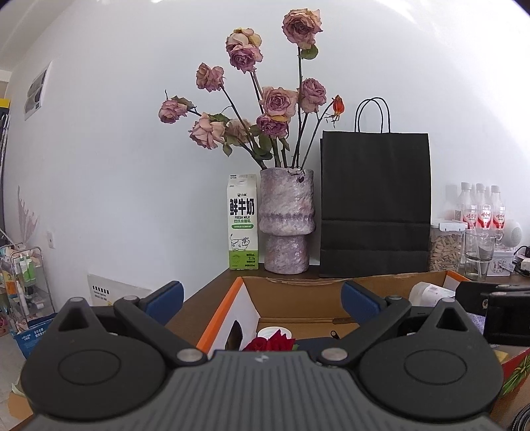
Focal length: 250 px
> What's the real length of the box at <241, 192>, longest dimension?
23.1 centimeters
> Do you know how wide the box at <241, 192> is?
7.0 centimeters
